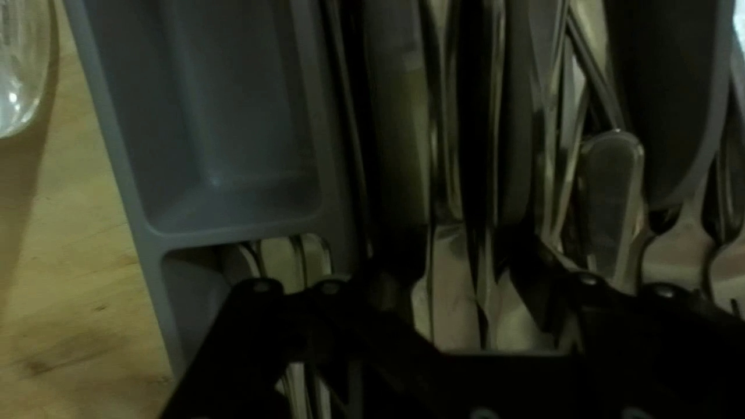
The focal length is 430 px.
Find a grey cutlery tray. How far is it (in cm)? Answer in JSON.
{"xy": [208, 74], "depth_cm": 16.9}
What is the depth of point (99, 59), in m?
0.129
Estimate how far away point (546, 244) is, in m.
0.165
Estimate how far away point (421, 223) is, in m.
0.148
